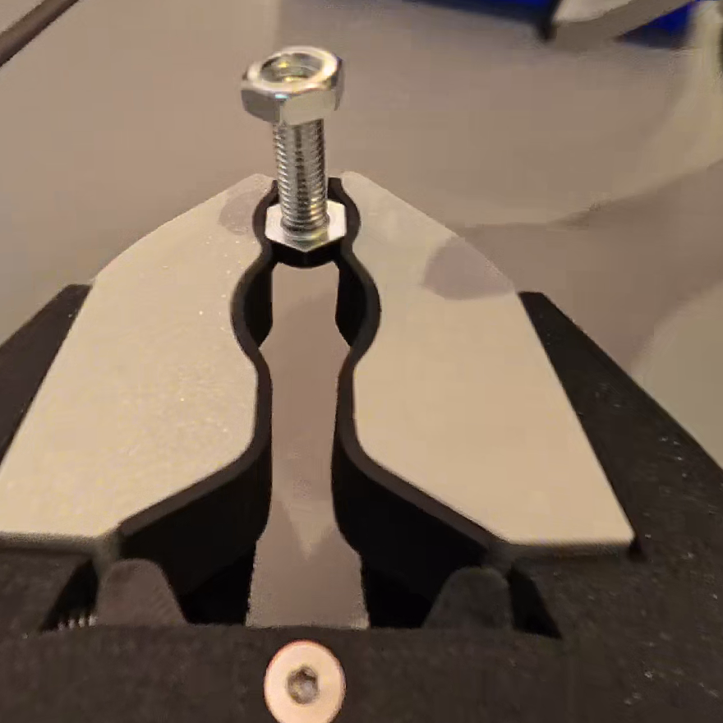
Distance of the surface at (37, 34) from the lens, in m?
about 0.358 metres
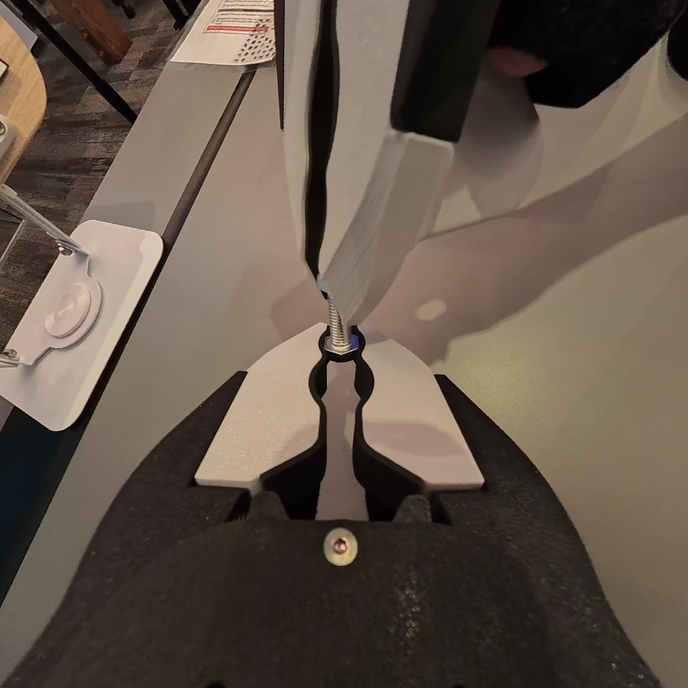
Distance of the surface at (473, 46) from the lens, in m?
about 0.045 metres
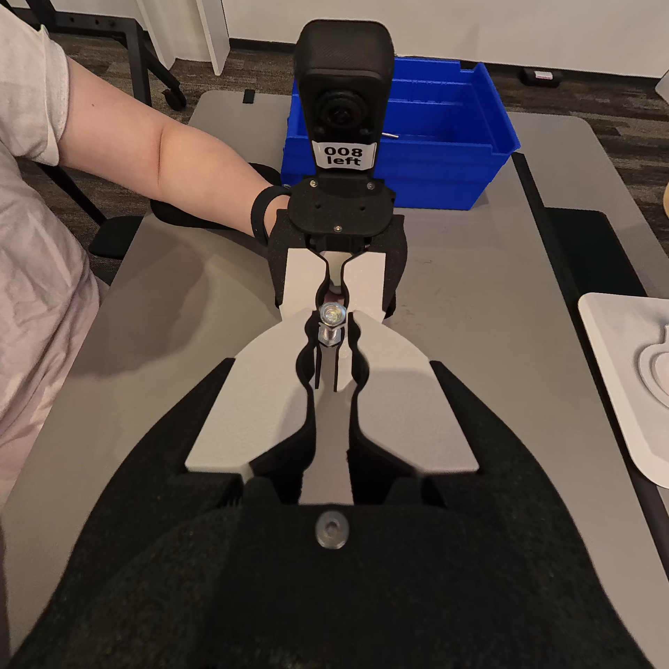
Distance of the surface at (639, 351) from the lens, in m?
about 0.335 metres
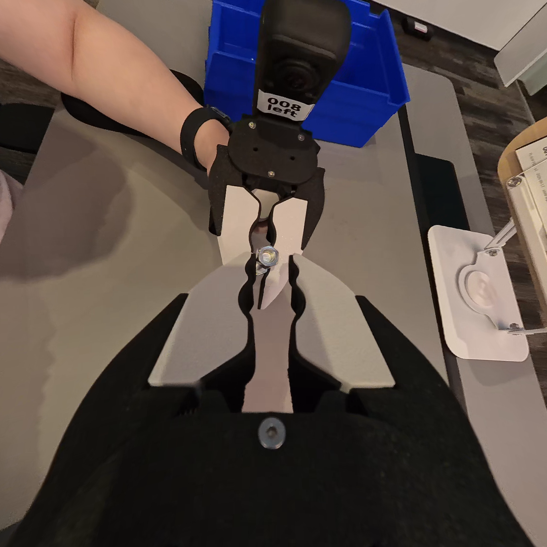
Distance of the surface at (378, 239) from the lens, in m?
about 0.380 metres
